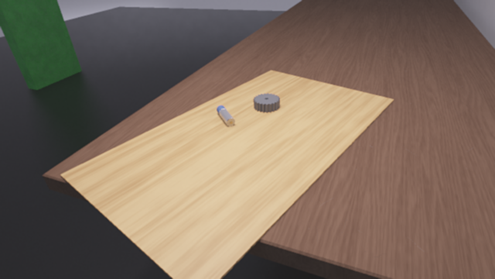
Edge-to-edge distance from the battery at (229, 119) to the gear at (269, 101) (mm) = 47 mm
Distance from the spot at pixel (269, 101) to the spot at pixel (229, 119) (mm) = 82 mm
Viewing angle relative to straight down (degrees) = 57°
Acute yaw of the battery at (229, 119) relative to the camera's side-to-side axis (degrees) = 67°
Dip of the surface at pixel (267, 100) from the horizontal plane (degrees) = 1°
